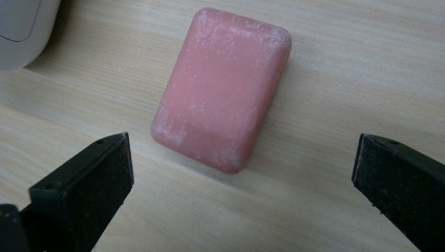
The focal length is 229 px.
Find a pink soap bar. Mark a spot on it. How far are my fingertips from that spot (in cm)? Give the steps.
Where the fingertips would meet: at (239, 139), depth ~ 11.2 cm
Pink soap bar: at (223, 89), depth ~ 11.1 cm
Forward = object depth - fingertip depth = 11.1 - 11.2 = -0.1 cm
Right of the fingertips ~ -0.8 cm
Down from the fingertips ~ -2.4 cm
Total distance = sqrt(forward**2 + right**2 + down**2) = sqrt((-0.1)**2 + (-0.8)**2 + (-2.4)**2) = 2.5 cm
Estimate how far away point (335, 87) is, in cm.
12.7
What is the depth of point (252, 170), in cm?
13.4
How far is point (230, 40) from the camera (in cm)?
11.2
